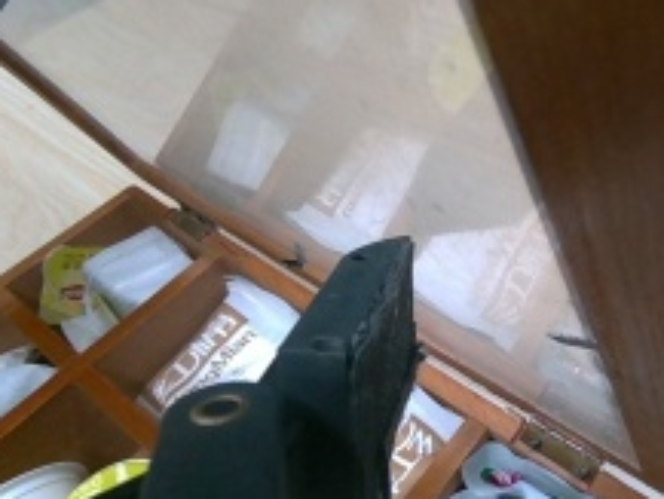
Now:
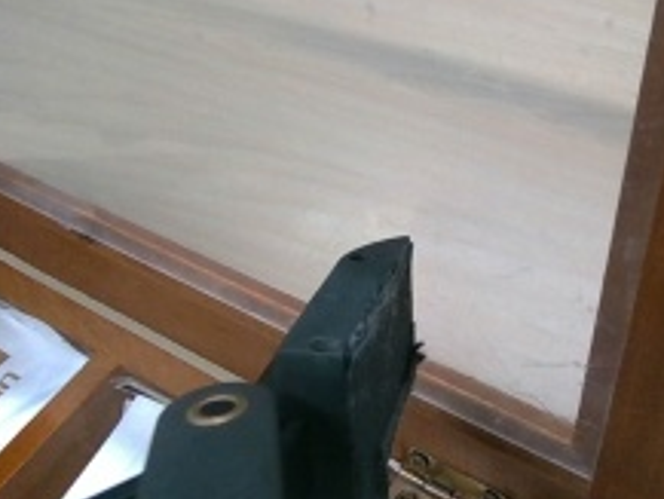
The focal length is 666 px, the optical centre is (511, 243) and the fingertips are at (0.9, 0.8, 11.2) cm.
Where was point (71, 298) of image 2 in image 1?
[302, 284]
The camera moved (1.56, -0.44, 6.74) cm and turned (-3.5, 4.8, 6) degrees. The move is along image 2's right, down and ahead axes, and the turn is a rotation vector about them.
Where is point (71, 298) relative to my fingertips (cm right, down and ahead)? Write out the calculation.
In image 1: (302, 284)
Lens distortion: small
Without the rotation = (302, 284) rotated by (3.5, -4.8, -6) degrees = (243, 269)
Disparity in x = 243 − 71 = 172 px
Pixels from centre = 243 − 511 = -268 px
Depth = (focal length × move right − pixels from centre × move ahead) ÷ disparity = (666 × 1.56 − (-268) × 6.74) ÷ 172 = (1038.96 − (-1806.32)) ÷ 172 = 2845.28 ÷ 172 = 16.5 cm
Right of the camera = (x − centre x) × depth ÷ focal length = (71 − 511) × 16.5 ÷ 666 = -10.9 cm
Down from the camera = (y − centre y) × depth ÷ focal length = (298 − 243) × 16.5 ÷ 666 = 1.4 cm
From the fingertips = (right, down, depth) − fingertips = (-10.9, 1.4, 16.5) − (0.9, 0.8, 11.2) = (-11.8, 0.6, 5.3) cm
Between the fingers? no
